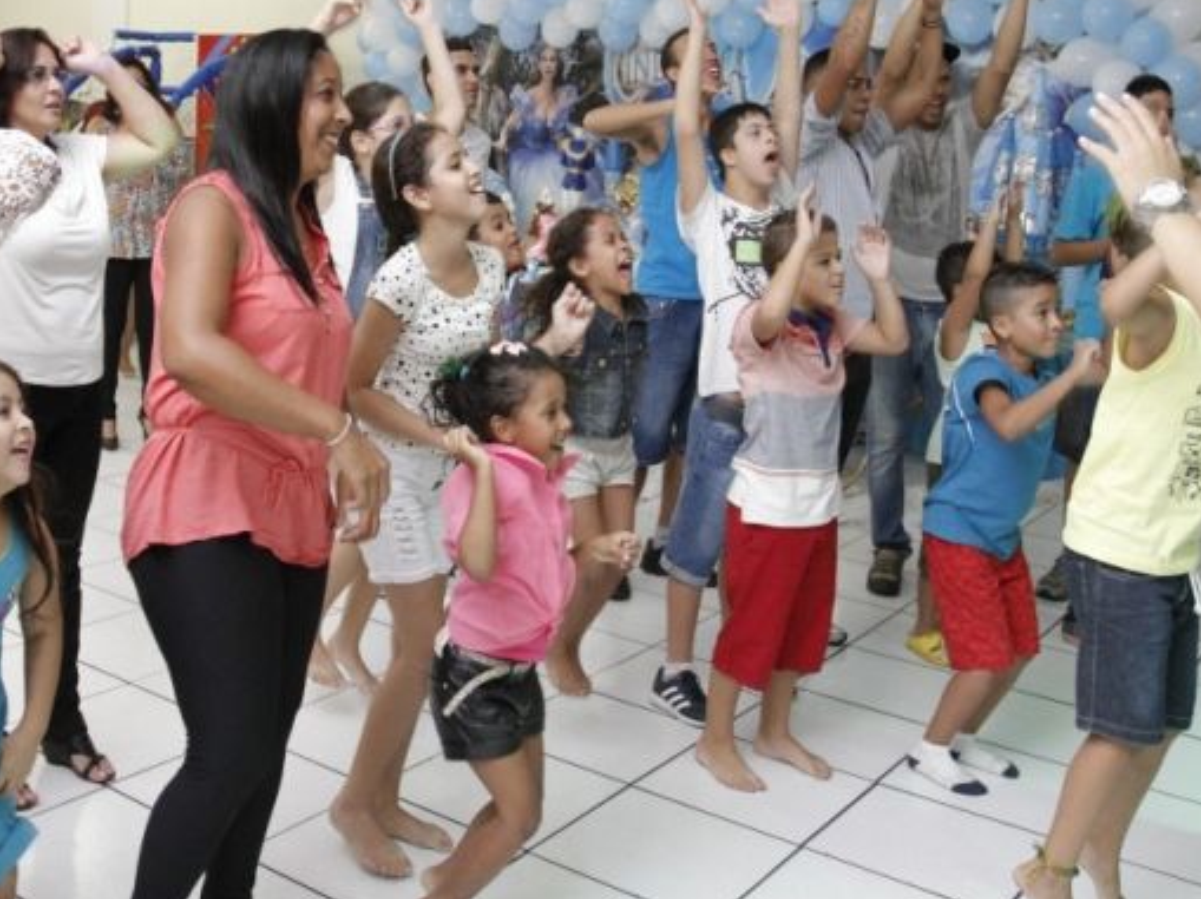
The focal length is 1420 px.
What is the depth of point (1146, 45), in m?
5.26
